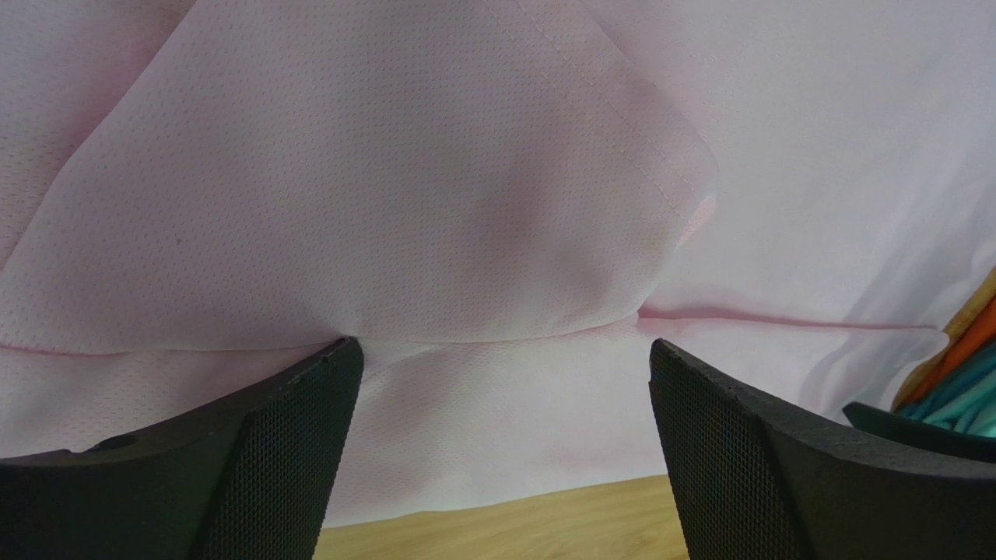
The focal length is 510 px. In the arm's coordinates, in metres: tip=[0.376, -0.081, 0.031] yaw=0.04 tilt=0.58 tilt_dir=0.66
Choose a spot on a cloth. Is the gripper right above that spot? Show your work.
Cloth: at (416, 176)
Spot straight below the gripper: (479, 320)
Offset right in the image ≈ -0.016 m
Offset up in the image ≈ 0.050 m
Image right, in the arm's axes = (cos(yaw), sin(yaw)) = (cos(0.04), sin(0.04)) = (0.999, 0.040)
Image up, in the arm's axes = (-sin(yaw), cos(yaw)) = (-0.040, 0.999)
Move = offset right × image right + offset up × image up = -0.016 × (0.999, 0.040) + 0.050 × (-0.040, 0.999) = (-0.018, 0.049) m
Target = tip + move = (0.376, -0.081) + (-0.018, 0.049) = (0.358, -0.032) m
Distance to move = √((-0.018)² + 0.049²) = 0.052 m
Lined up (within 0.02 m)? 0.052 ≥ 0.02, so no
